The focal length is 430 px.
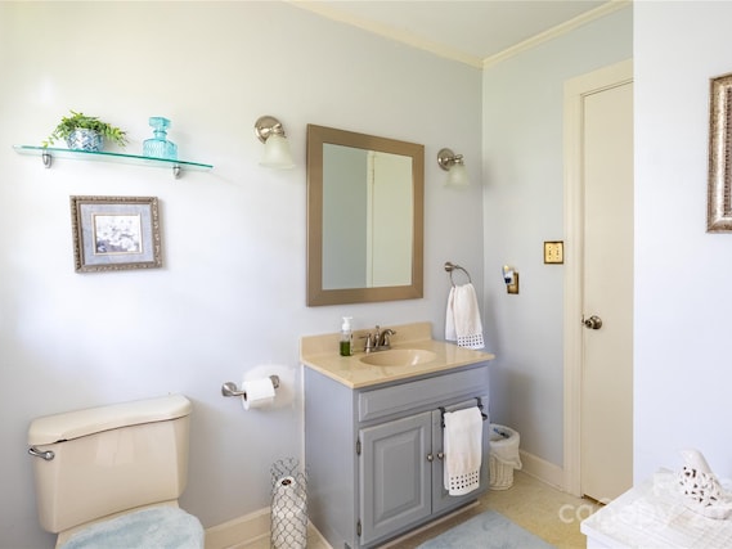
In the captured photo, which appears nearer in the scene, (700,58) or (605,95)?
(700,58)

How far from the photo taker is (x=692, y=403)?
1.17 metres

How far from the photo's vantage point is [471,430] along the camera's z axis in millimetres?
1984

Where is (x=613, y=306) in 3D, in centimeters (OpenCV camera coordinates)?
(124, 16, 214)

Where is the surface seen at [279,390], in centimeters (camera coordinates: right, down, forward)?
(-40, 54, 204)

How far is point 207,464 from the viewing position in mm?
1863

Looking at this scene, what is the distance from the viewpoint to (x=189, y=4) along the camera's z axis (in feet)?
5.81

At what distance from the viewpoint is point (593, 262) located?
221 cm

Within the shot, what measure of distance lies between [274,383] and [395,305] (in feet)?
2.60

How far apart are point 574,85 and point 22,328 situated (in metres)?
2.68

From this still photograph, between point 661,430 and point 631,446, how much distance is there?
1040 millimetres

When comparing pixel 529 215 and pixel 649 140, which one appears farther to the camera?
pixel 529 215

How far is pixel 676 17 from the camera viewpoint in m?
1.18

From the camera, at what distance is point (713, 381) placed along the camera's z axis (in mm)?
1134

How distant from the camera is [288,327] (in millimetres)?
2055

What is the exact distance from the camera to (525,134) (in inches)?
98.1

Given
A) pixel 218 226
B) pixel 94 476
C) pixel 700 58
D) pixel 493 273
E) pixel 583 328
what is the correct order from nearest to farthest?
pixel 700 58, pixel 94 476, pixel 218 226, pixel 583 328, pixel 493 273

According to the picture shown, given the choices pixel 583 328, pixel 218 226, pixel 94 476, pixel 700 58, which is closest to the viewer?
pixel 700 58

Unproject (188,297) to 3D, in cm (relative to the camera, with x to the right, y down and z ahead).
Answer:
(-74, 10, 181)

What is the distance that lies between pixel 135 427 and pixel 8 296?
618 millimetres

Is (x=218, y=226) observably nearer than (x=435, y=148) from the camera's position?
Yes

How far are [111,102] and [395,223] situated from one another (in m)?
1.38

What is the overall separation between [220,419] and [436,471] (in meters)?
0.99
